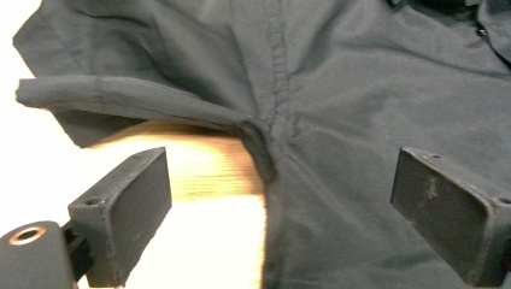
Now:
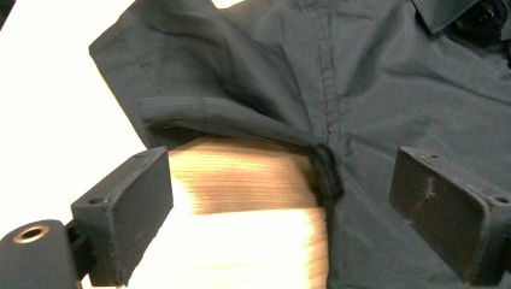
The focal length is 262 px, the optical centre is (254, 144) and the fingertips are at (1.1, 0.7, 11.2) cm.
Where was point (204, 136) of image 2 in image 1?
[136, 125]
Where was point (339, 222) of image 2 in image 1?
[275, 207]
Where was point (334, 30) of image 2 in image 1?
[285, 5]
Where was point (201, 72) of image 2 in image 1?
[136, 57]
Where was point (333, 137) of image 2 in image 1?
[279, 117]
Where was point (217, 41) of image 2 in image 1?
[145, 20]
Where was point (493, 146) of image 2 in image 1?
[457, 116]
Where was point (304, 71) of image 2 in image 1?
[253, 51]
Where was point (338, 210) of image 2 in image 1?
[273, 194]
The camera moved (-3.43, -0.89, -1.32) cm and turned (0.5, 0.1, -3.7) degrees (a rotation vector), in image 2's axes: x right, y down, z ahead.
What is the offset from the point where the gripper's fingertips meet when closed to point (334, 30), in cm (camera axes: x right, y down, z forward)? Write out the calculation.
Same point in image 1: (285, 5)
Lens distortion: small
Corrected for the turn = (285, 5) rotated by (-0.5, -0.1, 3.7) degrees = (293, 10)
Shift in x = 293 - 334 = -41 px
Pixels from centre = 293 - 254 = 39 px
Depth = (focal length · move right - pixels from centre · move ahead) / shift = (262 · (-3.43) - 39 · (-1.32)) / (-41) = (-898.66 - (-51.48)) / (-41) = -847.18 / (-41) = 20.7 cm
Right of the camera = (x - centre x) · depth / focal length = (334 - 254) · 20.7 / 262 = 6.3 cm
Down from the camera = (y - centre y) · depth / focal length = (30 - 144) · 20.7 / 262 = -9.0 cm
From the fingertips = (right, down, depth) - fingertips = (6.3, -9.0, 20.7) - (1.1, 0.7, 11.2) = (5.2, -9.7, 9.5) cm
Is that point where the fingertips would close? no
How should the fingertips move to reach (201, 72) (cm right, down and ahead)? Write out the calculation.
Same point in image 1: (136, 57)
Lens distortion: small
Corrected for the turn = (136, 57) rotated by (-0.5, -0.1, 3.7) degrees = (142, 52)
Shift in x = 142 - 201 = -59 px
Pixels from centre = 142 - 254 = -112 px
Depth = (focal length · move right - pixels from centre · move ahead) / shift = (262 · (-3.43) - (-112) · (-1.32)) / (-59) = (-898.66 - 147.84) / (-59) = -1046.5 / (-59) = 17.7 cm
Right of the camera = (x - centre x) · depth / focal length = (201 - 254) · 17.7 / 262 = -3.6 cm
Down from the camera = (y - centre y) · depth / focal length = (72 - 144) · 17.7 / 262 = -4.9 cm
From the fingertips = (right, down, depth) - fingertips = (-3.6, -4.9, 17.7) - (1.1, 0.7, 11.2) = (-4.7, -5.6, 6.5) cm
Is that point where the fingertips would close? no
